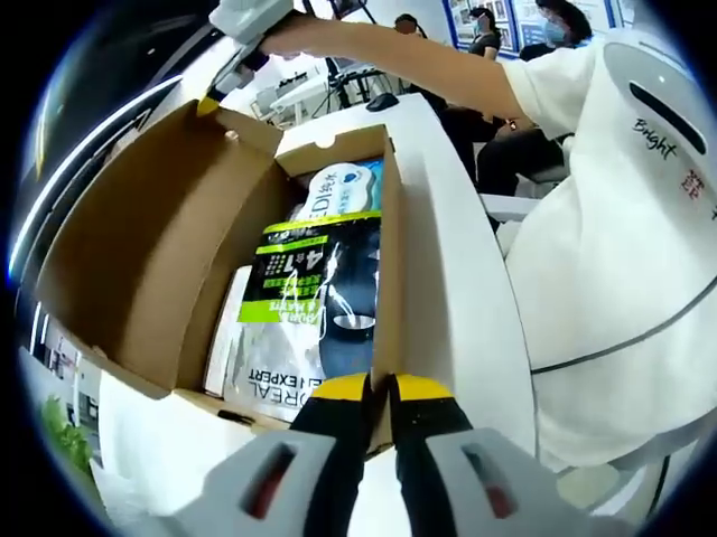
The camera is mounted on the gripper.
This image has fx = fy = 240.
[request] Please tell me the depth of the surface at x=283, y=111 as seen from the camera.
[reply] ~134.1 inches.
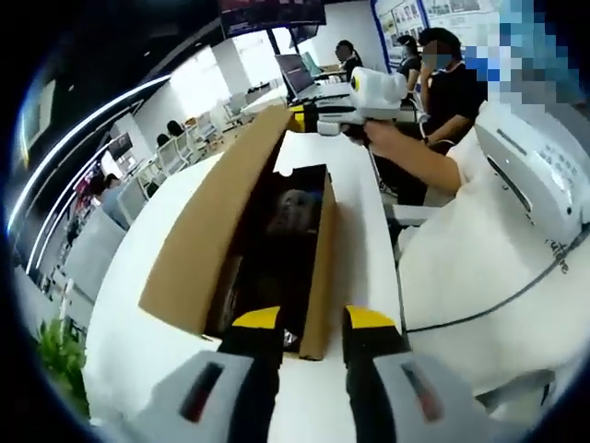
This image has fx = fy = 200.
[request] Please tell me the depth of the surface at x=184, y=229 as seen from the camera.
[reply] ~4.8 inches.
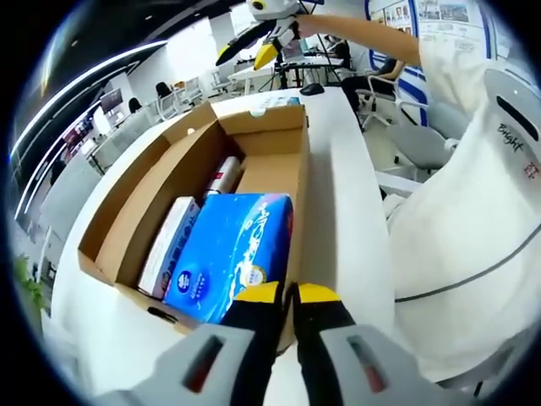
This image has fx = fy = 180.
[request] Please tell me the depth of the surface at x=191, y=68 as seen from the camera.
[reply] ~118.9 inches.
